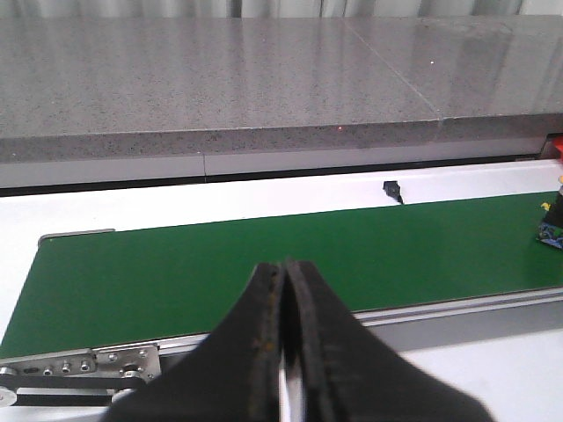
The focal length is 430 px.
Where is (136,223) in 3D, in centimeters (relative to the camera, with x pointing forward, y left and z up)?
(59.6, 20.0, -4.4)

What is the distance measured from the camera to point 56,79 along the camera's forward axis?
756 mm

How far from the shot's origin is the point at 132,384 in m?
0.364

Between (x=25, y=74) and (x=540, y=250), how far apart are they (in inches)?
32.99

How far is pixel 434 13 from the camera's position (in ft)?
4.104

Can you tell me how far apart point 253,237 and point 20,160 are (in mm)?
373

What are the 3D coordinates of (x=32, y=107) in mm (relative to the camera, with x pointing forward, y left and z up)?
(664, 380, 128)

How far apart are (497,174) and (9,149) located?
74.7 cm

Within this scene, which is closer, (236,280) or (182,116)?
(236,280)

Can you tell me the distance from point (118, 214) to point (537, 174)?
2.211 ft

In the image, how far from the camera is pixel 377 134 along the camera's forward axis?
0.671 m

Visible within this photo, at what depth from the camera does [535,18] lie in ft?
4.057

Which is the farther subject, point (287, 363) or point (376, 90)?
point (376, 90)

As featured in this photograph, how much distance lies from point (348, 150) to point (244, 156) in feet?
0.549

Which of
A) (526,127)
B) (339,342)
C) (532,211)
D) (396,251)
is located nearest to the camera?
(339,342)

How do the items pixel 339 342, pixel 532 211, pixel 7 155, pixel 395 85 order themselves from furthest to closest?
pixel 395 85, pixel 7 155, pixel 532 211, pixel 339 342

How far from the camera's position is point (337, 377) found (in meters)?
0.066

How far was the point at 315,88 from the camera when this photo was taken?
75.9cm

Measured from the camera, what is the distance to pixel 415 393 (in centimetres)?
6.2

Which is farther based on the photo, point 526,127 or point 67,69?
point 67,69

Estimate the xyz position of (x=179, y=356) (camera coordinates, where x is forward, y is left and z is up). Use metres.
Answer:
(0.382, 0.090, -0.145)

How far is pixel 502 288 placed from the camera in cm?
42.6

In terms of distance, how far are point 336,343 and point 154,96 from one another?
0.697 meters
